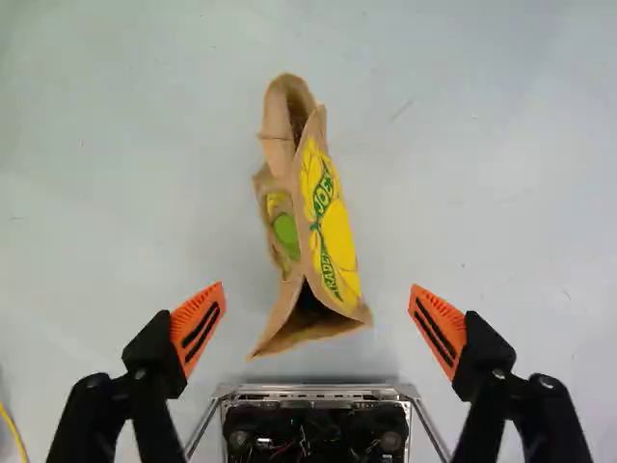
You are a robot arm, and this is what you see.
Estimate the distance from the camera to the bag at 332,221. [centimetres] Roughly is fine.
49 cm

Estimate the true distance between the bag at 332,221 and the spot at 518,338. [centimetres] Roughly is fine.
71 cm

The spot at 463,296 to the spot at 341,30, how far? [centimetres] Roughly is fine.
82 cm

